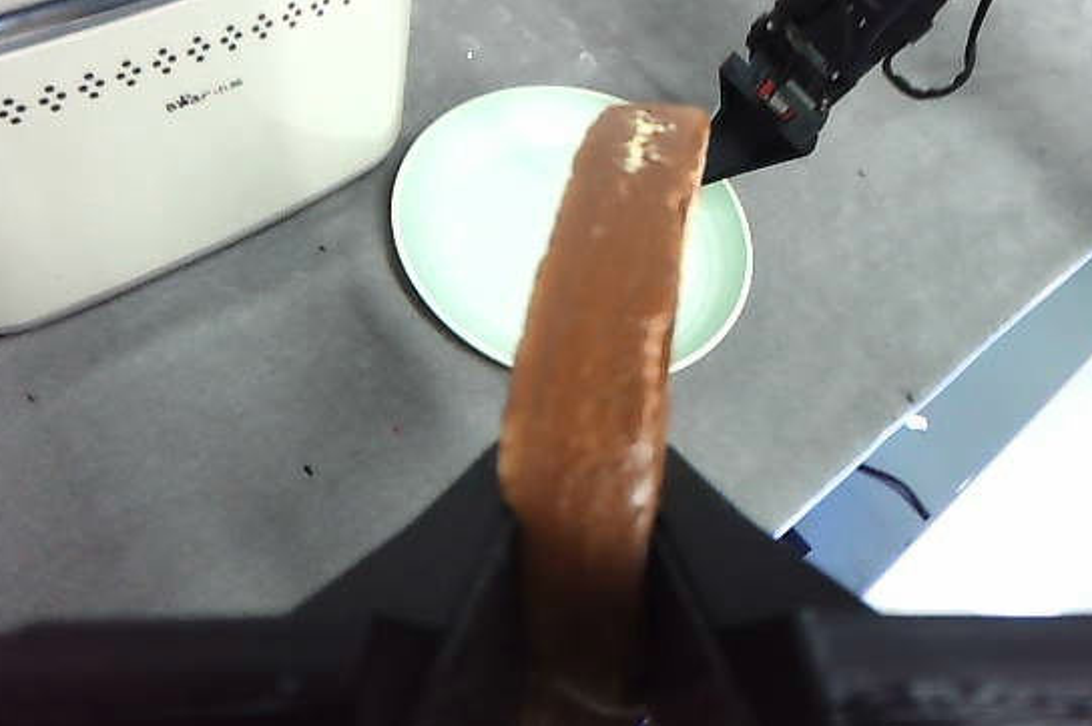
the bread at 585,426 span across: 1.6 centimetres.
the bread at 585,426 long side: 7.0 centimetres.
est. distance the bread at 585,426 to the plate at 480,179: 44.7 centimetres.
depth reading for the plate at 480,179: 52.8 centimetres.
